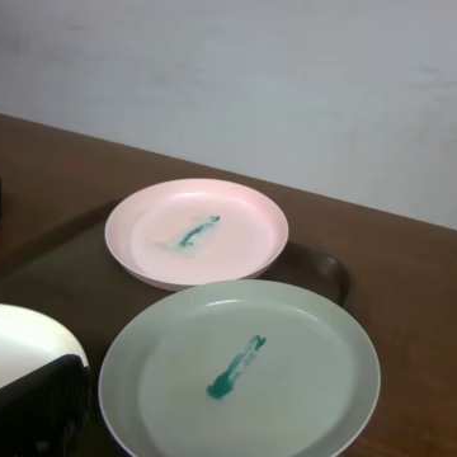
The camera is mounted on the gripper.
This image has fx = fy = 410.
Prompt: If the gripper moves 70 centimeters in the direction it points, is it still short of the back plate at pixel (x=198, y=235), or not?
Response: Nope.

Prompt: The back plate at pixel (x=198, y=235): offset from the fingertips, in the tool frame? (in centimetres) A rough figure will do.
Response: left 10, then down 13, then forward 34

